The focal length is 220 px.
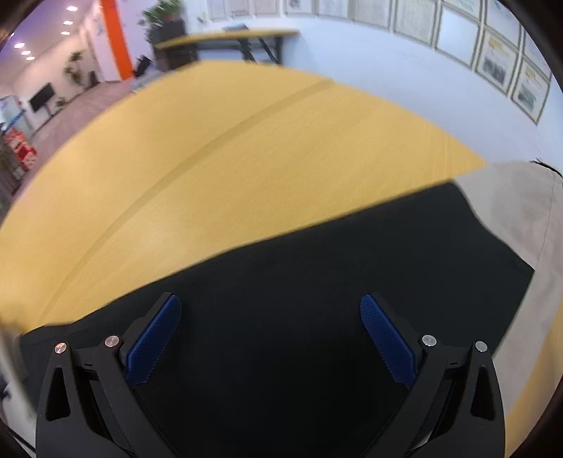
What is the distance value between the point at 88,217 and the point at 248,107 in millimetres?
260

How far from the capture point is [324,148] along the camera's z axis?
0.22 meters

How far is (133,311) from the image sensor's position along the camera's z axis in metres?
0.12

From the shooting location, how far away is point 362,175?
196 mm

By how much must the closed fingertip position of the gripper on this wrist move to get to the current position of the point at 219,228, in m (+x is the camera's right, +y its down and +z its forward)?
(-0.042, -0.038, 0.036)

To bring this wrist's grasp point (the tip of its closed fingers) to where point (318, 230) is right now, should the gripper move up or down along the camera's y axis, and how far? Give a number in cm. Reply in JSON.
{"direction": "up", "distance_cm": 3.6}

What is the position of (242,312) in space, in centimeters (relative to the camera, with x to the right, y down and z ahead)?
(-1.8, 4.7, 11.9)

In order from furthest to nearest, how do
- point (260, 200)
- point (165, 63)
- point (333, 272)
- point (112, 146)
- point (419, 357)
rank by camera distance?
point (165, 63)
point (112, 146)
point (260, 200)
point (333, 272)
point (419, 357)

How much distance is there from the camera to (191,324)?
114 millimetres

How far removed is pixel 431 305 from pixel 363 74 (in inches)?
56.91

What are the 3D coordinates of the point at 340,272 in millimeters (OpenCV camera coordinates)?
(42, 25, 130)

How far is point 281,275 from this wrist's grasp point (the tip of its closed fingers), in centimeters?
1.0

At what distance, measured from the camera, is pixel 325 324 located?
0.11m

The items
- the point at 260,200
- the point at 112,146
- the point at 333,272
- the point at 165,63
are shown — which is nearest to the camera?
the point at 333,272

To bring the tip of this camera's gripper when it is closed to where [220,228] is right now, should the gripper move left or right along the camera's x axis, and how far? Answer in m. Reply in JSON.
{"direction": "left", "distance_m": 0.041}

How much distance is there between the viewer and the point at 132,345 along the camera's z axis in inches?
2.50

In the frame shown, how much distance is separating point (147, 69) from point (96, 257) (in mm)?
3376

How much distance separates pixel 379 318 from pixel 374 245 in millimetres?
62

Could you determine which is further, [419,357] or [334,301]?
[334,301]

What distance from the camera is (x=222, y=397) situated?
0.09 metres

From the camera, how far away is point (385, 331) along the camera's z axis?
82 millimetres

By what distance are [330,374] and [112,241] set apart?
20.7cm

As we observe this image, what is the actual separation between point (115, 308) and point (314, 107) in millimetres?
335

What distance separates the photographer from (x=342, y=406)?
8.3cm

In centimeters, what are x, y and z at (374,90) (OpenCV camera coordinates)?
(63.7, -89.3, 103.8)

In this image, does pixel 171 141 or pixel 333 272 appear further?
pixel 171 141
